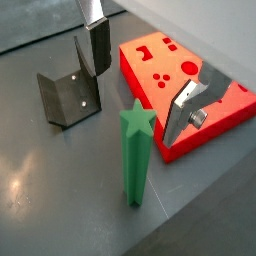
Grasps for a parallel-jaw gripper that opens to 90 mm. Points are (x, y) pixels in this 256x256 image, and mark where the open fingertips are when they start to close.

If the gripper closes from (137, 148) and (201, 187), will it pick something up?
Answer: No

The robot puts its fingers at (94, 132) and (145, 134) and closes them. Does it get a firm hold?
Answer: No

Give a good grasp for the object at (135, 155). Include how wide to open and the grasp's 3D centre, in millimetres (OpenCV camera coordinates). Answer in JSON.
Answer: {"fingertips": [[110, 137], [163, 143]], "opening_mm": 56, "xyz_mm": [12, 10, 166]}

